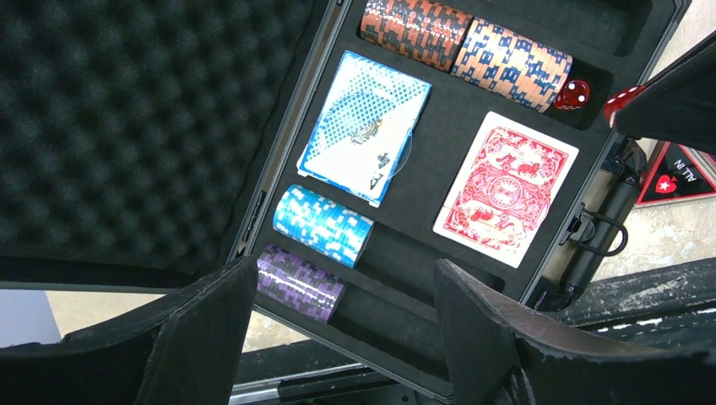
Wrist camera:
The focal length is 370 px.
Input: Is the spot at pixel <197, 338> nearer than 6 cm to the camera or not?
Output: nope
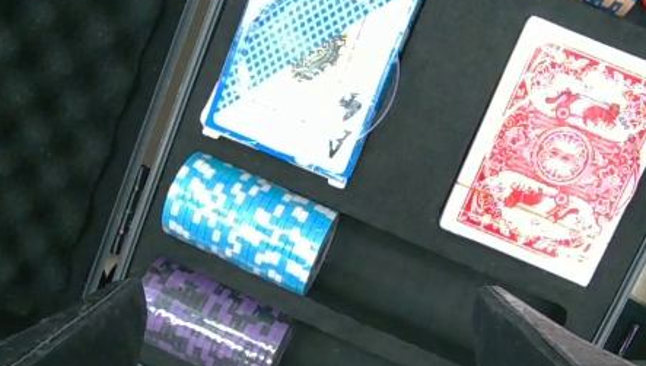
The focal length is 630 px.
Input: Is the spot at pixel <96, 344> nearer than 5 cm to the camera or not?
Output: nope
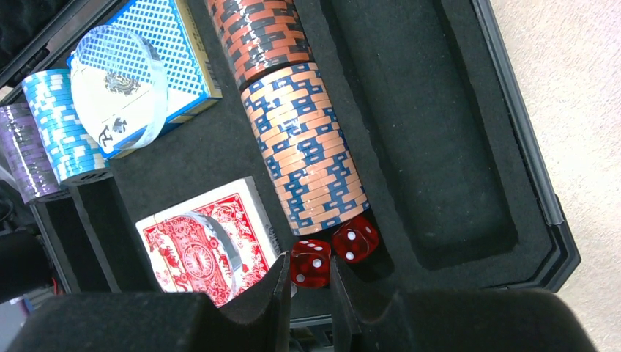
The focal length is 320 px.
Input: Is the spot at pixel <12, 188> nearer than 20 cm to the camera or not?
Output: nope
